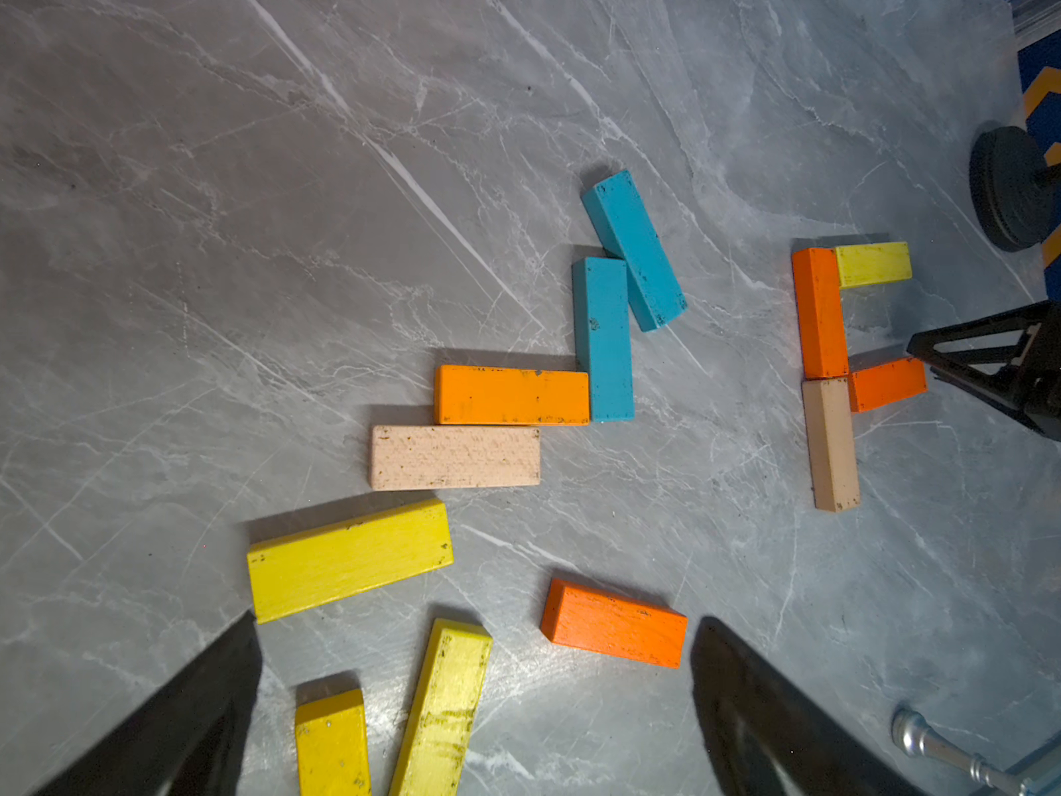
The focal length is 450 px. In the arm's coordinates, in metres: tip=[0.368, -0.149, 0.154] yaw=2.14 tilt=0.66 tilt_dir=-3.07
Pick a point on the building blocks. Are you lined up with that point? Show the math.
Building blocks: pixel (455, 458)
Where the gripper would land if lowered vertically: (389, 533)
Error right in the image ~ 0.032 m
Error up in the image ~ 0.032 m
Image right, in the arm's axes = (cos(yaw), sin(yaw)) = (cos(2.14), sin(2.14)) = (-0.539, 0.842)
Image up, in the arm's axes = (-sin(yaw), cos(yaw)) = (-0.842, -0.539)
Move = error right * image right + error up * image up = 0.032 * (-0.539, 0.842) + 0.032 * (-0.842, -0.539) = (-0.044, 0.010) m
Goal = tip + move = (0.368, -0.149) + (-0.044, 0.010) = (0.324, -0.139) m
Length of the move = sqrt((-0.044)**2 + 0.010**2) = 0.045 m
Lined up (within 0.02 m)? 0.045 >= 0.02, so no
